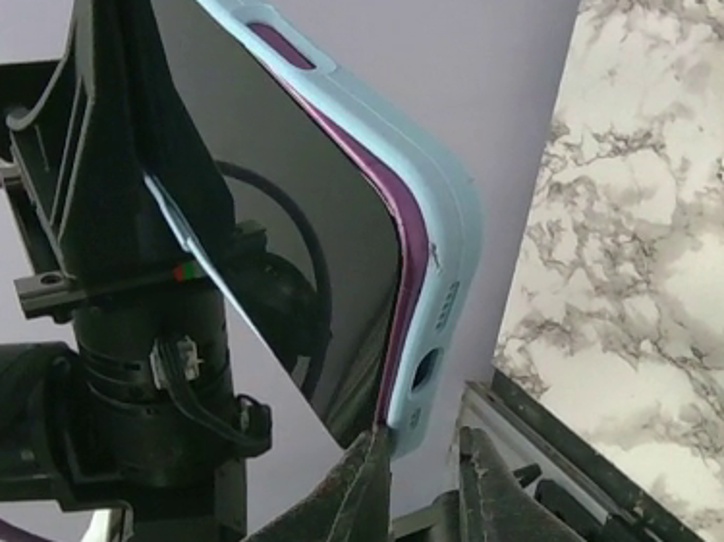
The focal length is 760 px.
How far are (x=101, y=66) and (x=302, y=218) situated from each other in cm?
7.9

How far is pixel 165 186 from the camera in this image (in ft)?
0.711

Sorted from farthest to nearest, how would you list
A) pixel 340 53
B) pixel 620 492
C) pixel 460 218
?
pixel 340 53, pixel 620 492, pixel 460 218

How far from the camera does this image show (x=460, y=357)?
76.7cm

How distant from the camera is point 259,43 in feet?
0.477

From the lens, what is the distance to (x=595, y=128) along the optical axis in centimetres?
61.3

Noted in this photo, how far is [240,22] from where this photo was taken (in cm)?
14.6

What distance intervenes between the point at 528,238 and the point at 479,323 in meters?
0.107

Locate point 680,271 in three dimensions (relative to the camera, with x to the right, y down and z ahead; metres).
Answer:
(0.210, -0.001, 0.480)

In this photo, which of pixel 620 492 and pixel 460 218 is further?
pixel 620 492

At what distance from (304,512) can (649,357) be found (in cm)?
44.7

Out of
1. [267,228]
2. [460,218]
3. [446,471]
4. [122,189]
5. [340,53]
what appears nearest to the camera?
[460,218]

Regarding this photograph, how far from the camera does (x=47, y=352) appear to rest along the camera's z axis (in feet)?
1.017

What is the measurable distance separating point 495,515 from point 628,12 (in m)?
0.585

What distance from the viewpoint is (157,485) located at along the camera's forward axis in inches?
12.73

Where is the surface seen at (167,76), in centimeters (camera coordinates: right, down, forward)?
(-4.6, -4.6, 19.4)

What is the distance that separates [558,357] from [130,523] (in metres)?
0.382

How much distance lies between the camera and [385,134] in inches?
4.88

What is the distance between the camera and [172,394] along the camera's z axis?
0.961ft

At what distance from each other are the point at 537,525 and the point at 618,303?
18.93 inches

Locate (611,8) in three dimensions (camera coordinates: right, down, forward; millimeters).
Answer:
(204, -215, 621)

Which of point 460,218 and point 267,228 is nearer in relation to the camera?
point 460,218

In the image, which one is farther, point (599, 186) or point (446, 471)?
point (446, 471)
